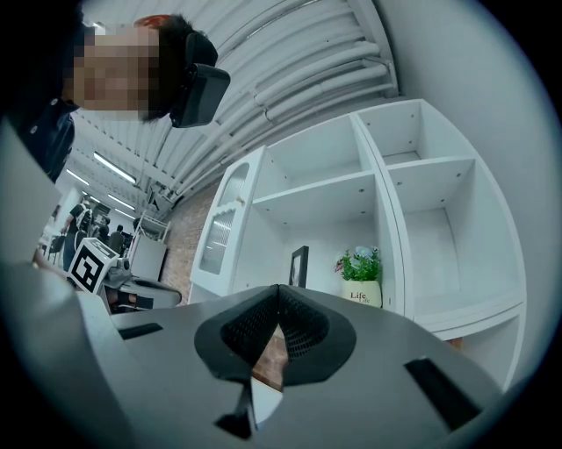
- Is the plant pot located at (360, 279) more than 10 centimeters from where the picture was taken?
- yes
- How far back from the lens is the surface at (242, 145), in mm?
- Looks like 1337 millimeters.
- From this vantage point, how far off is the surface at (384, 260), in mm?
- Depth: 270 millimeters.
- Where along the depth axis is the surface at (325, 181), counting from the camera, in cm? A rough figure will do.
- Somewhere near 32 centimeters.
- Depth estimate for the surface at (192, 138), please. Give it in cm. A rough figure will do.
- About 159 centimeters.
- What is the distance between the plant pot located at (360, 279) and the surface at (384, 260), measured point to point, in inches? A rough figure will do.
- Approximately 3 inches.
